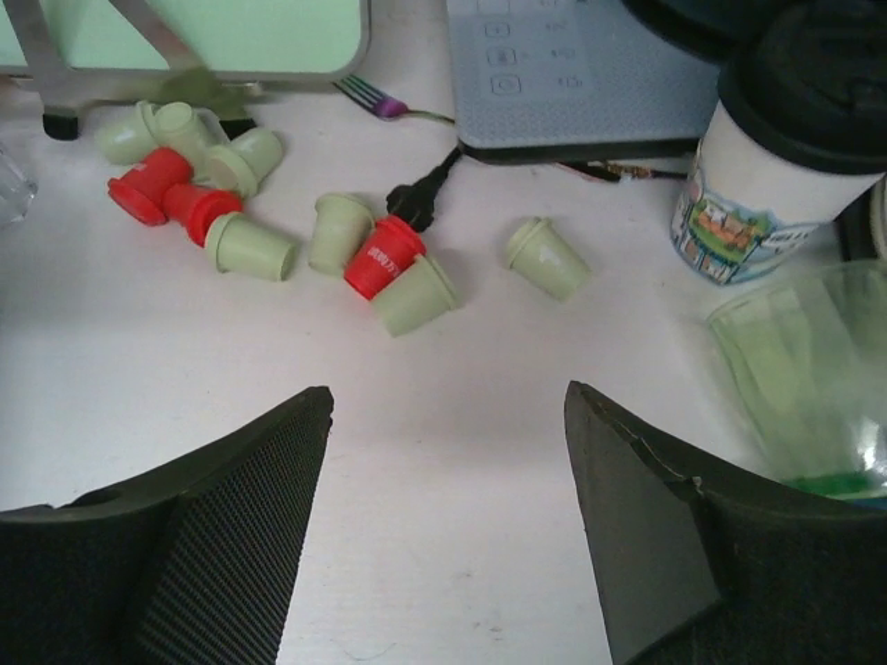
- Is 'go right' good advice for getting the gripper to the metal fork at (377, 103), judging by the camera view?
= no
- In the camera image, which side of the metal fork at (377, 103), right or left, is the one nearer the gripper?
= right
